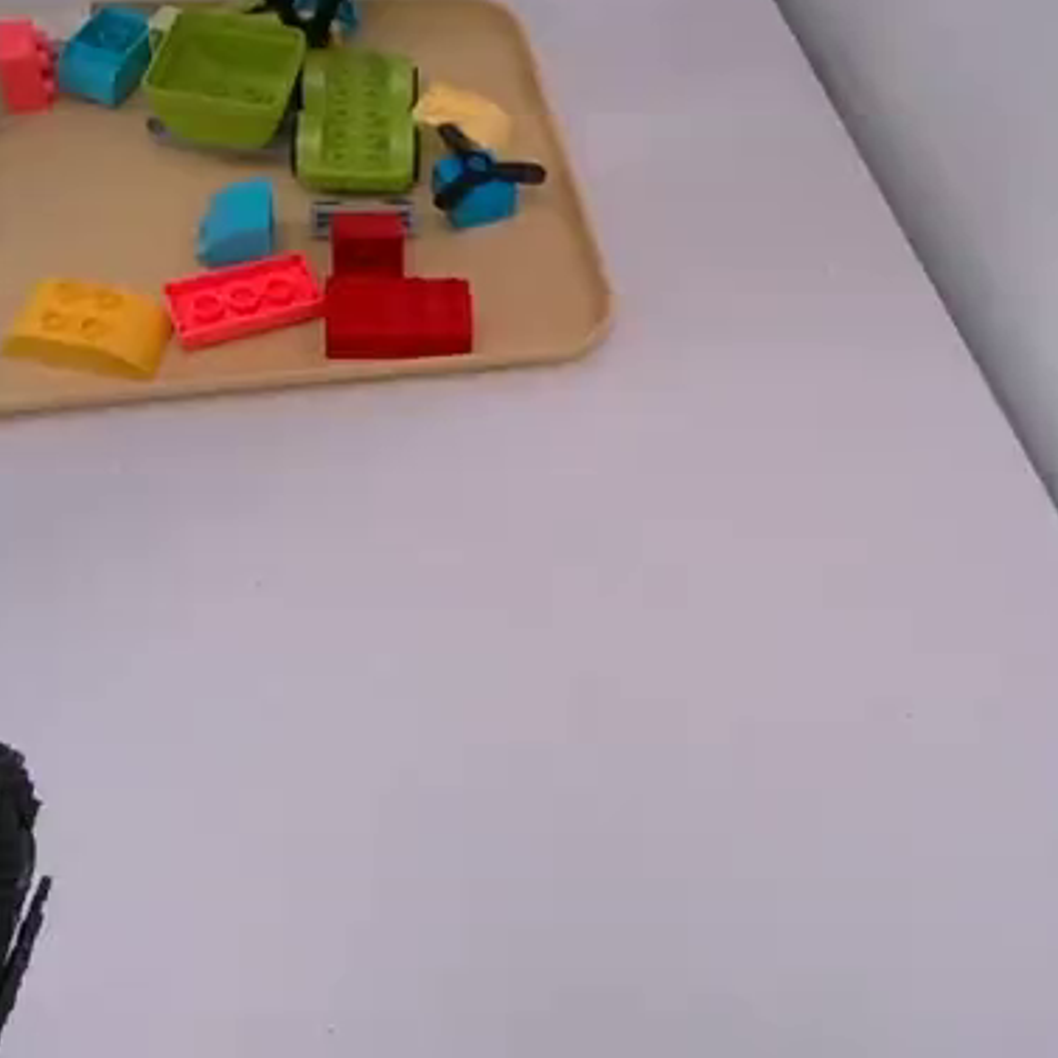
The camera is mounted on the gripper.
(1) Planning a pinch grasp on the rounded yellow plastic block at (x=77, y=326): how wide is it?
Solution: About 36 millimetres.
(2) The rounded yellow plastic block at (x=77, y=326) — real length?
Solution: About 59 millimetres.
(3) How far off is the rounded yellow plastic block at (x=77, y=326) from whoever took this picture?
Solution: About 450 millimetres.
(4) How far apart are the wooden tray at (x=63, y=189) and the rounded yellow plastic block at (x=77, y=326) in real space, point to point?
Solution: About 108 millimetres.
